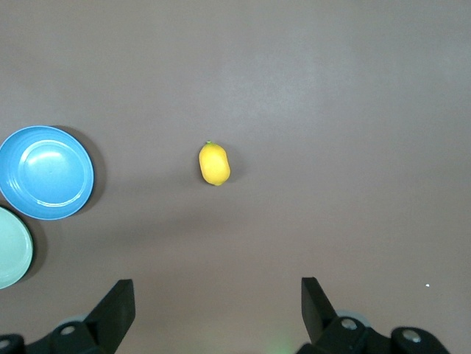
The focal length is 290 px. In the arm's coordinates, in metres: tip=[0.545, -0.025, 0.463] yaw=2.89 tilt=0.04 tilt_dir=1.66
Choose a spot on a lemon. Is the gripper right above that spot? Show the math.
Lemon: at (213, 156)
Where the gripper would land: (227, 176)
Offset right in the picture: about -0.025 m
Offset up in the picture: about 0.040 m
Picture right, in the arm's axes = (cos(yaw), sin(yaw)) = (cos(2.89), sin(2.89)) = (-0.969, 0.249)
Picture up, in the arm's axes = (-sin(yaw), cos(yaw)) = (-0.249, -0.969)
Move = offset right * picture right + offset up * picture up = -0.025 * (-0.969, 0.249) + 0.040 * (-0.249, -0.969) = (0.014, -0.045) m
New position = tip + move = (0.545, -0.025) + (0.014, -0.045) = (0.559, -0.070) m
Length of the move = sqrt(0.014^2 + (-0.045)^2) = 0.047 m
Lined up (within 0.02 m)? 0.047 >= 0.02, so no
